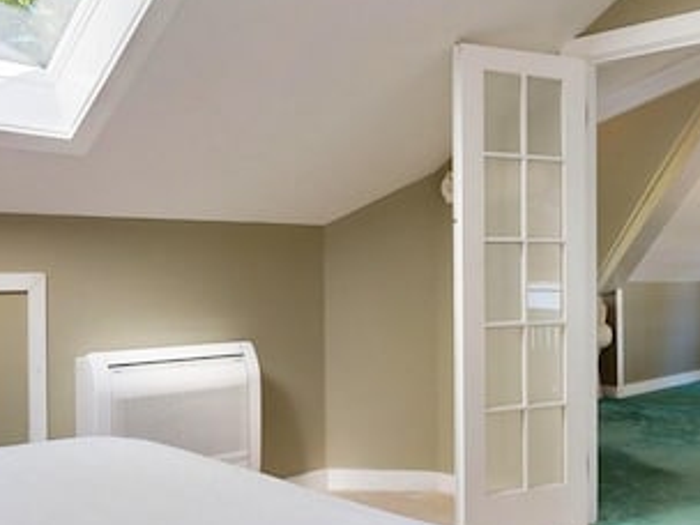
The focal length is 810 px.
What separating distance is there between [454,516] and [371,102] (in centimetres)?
170

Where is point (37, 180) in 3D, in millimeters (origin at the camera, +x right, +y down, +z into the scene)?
(-1073, -281, 2811)

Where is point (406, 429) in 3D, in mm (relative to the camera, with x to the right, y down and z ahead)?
(272, 800, 3849)

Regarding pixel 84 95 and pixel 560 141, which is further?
pixel 560 141

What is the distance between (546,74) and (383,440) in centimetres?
185

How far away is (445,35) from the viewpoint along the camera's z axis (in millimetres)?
2899

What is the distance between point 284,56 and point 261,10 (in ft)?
0.79

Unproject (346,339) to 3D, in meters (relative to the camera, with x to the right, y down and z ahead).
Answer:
(-0.01, 0.37, 3.91)

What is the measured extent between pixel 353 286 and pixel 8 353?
62.5 inches

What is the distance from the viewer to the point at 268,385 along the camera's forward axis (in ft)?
12.2

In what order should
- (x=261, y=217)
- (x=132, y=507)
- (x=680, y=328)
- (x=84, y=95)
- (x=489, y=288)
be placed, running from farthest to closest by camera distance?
(x=680, y=328) > (x=261, y=217) > (x=489, y=288) > (x=84, y=95) > (x=132, y=507)

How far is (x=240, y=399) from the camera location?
11.0 ft

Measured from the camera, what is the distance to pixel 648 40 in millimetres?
3031

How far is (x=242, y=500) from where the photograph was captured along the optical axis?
1506 millimetres

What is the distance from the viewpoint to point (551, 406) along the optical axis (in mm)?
3198

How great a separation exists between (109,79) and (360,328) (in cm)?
184

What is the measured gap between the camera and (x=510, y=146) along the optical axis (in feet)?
10.2

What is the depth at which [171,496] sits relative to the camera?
1540 mm

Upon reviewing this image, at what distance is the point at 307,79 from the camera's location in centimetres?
281

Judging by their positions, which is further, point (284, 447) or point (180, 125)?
point (284, 447)

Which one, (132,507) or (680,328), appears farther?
(680,328)

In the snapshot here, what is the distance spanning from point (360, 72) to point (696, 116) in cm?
277

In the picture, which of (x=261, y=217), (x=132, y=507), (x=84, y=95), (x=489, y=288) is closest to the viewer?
(x=132, y=507)
